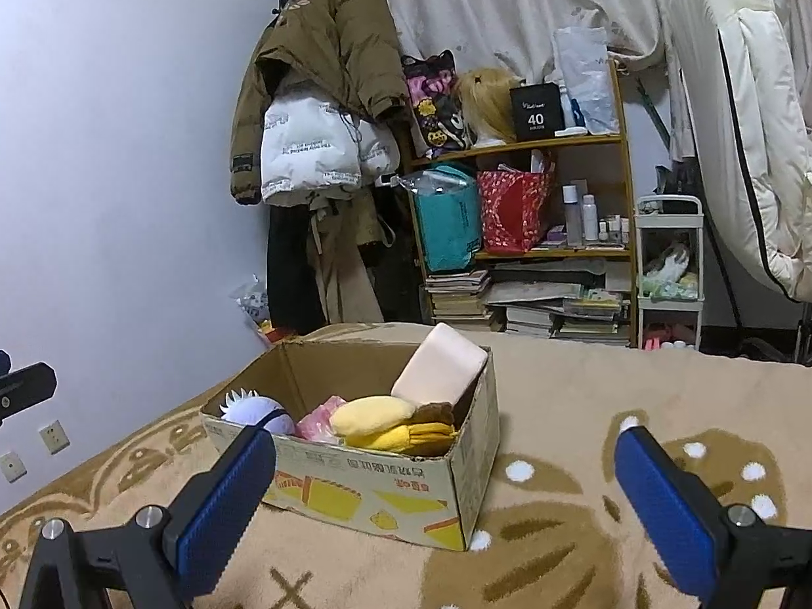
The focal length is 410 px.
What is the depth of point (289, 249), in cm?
124.2
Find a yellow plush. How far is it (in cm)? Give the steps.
Position in the image: (365, 417)
Edges: (329, 423), (415, 406)
Span in the image = sqrt((415 - 329)^2 + (423 - 406)^2) = 88 px
Actual span ≈ 5.7 cm
Distance = focal length * actual span / span in the image = 410 * 5.7 / 88 = 26.6 cm
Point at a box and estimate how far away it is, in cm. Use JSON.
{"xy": [415, 500], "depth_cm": 26.4}
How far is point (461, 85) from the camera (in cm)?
113.7
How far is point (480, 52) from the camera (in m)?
1.182
